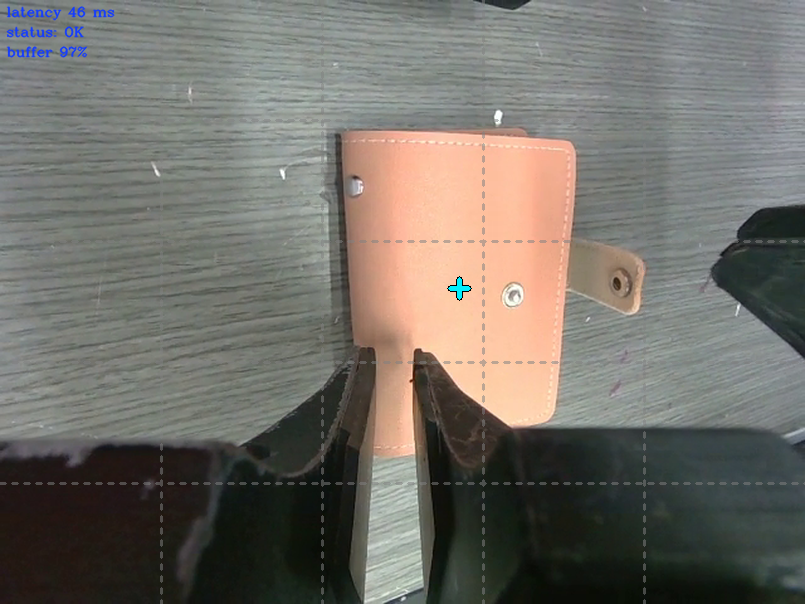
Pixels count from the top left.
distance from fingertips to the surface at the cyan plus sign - 34 mm
